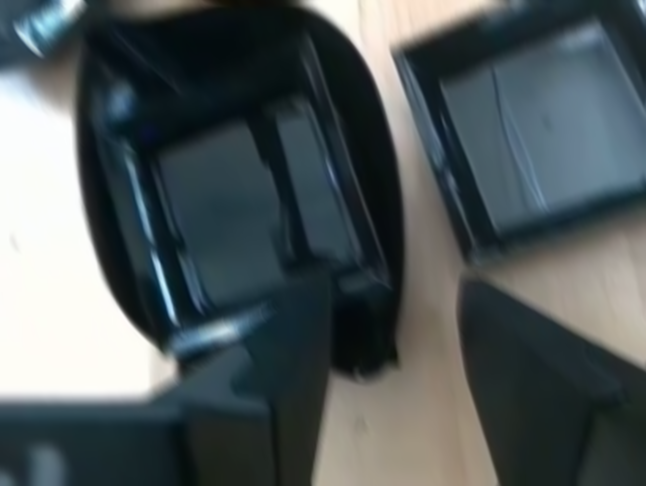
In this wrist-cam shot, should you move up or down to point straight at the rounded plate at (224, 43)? up
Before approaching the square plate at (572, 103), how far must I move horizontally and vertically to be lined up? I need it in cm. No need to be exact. right: 5 centimetres; up: 4 centimetres
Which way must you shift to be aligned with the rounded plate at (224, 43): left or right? left
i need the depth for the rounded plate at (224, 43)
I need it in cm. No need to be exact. 12 centimetres
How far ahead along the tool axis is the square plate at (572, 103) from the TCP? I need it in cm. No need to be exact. 4 centimetres
